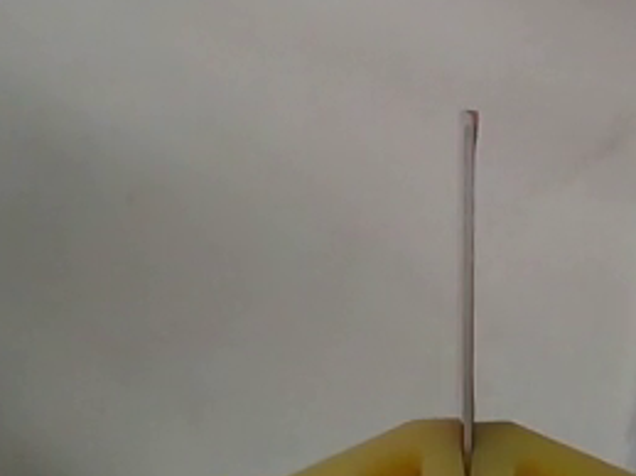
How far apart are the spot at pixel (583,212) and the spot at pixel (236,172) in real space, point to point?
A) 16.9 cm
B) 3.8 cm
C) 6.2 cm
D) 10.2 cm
D)
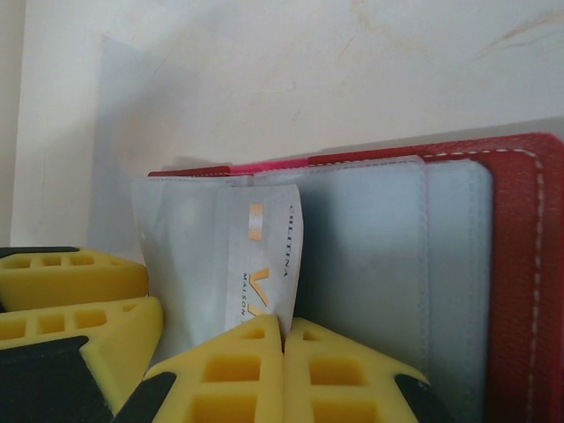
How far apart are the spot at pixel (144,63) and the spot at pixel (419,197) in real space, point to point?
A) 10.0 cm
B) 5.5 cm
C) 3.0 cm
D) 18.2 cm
D)
